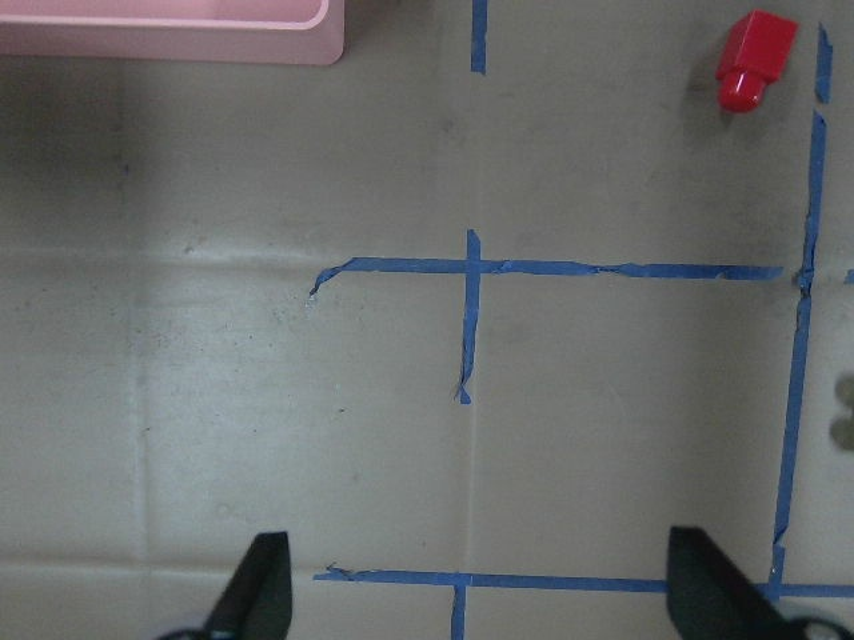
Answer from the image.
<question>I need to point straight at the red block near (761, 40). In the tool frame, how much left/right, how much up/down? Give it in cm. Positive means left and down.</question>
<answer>(-19.9, -20.9)</answer>
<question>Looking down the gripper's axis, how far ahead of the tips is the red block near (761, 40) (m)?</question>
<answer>0.259</answer>
